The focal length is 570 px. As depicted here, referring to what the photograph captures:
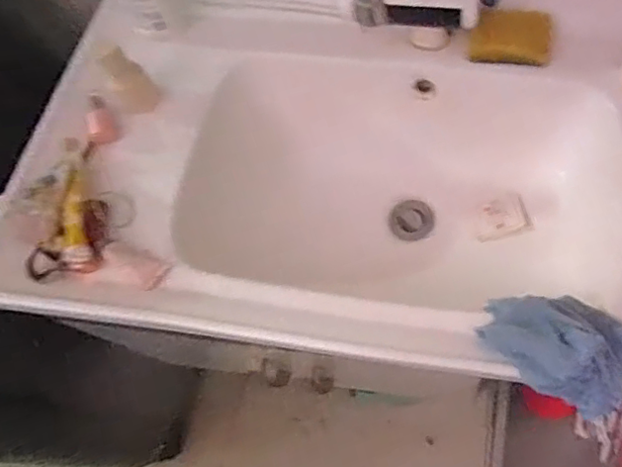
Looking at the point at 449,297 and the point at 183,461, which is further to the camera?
the point at 183,461

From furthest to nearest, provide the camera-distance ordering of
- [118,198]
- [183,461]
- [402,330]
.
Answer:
[183,461] > [118,198] > [402,330]

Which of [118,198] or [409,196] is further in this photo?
[409,196]

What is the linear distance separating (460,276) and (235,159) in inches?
12.13

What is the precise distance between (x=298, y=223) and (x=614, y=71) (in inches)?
16.26

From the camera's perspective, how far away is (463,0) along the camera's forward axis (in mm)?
571

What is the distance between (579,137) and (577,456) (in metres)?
0.38

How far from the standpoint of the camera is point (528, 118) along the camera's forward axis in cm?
64.3

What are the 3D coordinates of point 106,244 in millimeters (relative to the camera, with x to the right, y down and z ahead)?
(-196, 9, 634)

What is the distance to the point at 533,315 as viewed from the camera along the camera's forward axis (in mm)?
474

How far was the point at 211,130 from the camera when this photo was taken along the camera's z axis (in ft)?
2.19

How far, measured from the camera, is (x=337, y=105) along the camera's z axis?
0.70 metres

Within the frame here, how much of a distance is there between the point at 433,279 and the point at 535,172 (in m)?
0.19

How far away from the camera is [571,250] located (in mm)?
646

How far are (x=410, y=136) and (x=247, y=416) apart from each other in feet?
2.75

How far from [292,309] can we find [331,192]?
19.1 cm

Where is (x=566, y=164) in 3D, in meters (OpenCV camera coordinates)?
(0.307, -0.083, 0.633)

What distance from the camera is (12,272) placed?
2.066 ft

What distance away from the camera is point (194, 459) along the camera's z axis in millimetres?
1312

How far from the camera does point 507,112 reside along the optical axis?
65.4cm

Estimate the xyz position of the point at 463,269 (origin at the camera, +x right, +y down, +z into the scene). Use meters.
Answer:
(0.197, 0.046, 0.708)

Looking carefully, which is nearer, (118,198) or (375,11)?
(375,11)

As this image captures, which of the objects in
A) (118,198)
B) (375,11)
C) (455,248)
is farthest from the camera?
(455,248)
